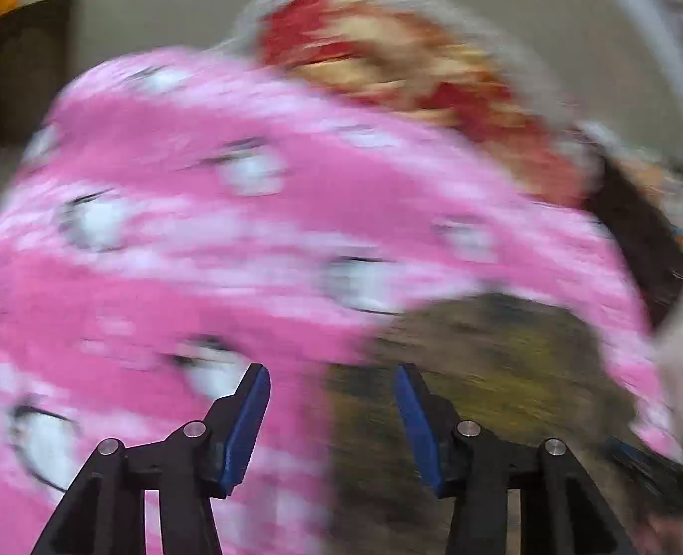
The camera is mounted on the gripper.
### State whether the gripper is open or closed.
Open

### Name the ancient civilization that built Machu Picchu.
The Inca civilization built Machu Picchu.

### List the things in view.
Pink patterned fabric, mottled brown patch, red and yellow patterned item, black and blue gripper fingers

### Could you estimate how far the spot @ (185, 255) is from the camera?
16.6 centimeters, roughly.

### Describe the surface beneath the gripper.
A soft-looking pink surface with white patches and a mottled brown area lies beneath it.

### Depth reading at the spot @ (508, 369)?
It's about 21.1 centimeters away.

